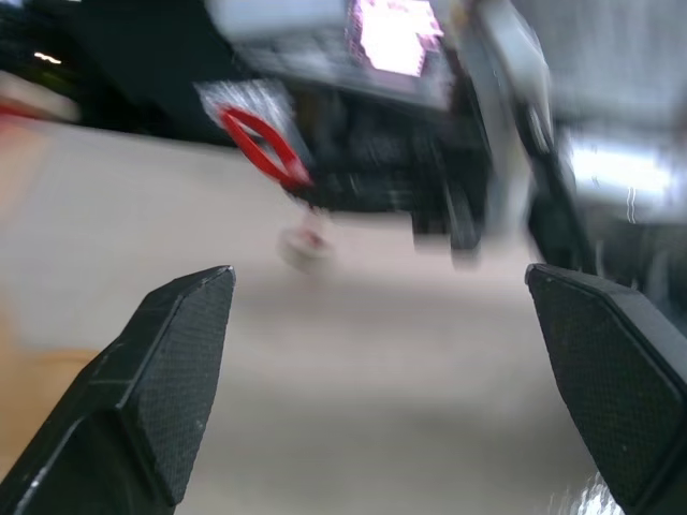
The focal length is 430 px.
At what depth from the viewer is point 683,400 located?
57mm

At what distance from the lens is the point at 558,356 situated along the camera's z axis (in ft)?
0.291

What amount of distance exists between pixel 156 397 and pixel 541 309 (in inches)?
3.26

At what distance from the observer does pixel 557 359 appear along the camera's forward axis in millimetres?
89

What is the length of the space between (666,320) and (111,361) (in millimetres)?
88

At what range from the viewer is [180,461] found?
70 millimetres

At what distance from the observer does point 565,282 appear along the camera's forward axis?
8.6cm

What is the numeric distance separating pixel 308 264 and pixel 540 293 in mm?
377

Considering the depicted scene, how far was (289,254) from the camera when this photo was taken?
479 millimetres

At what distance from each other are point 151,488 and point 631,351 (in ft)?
0.254

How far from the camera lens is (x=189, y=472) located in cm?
7.3

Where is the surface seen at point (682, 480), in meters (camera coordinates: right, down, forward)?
(0.048, 0.031, 0.059)

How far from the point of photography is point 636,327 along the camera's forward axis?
0.066 metres

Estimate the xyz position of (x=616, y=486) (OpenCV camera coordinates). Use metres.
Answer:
(0.045, 0.038, 0.069)

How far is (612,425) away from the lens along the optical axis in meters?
0.070

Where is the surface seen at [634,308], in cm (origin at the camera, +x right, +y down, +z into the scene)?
(4.9, 0.9, 7.1)

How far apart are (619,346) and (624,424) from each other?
0.50 inches
